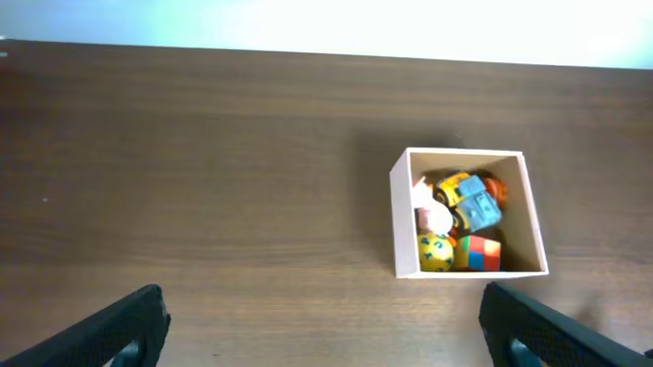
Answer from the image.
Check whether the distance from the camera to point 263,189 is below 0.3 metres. No.
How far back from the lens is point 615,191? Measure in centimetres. 61.9 centimetres.
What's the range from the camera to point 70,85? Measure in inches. 24.0 inches.
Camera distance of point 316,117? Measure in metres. 0.625 metres.
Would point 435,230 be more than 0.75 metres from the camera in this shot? No.
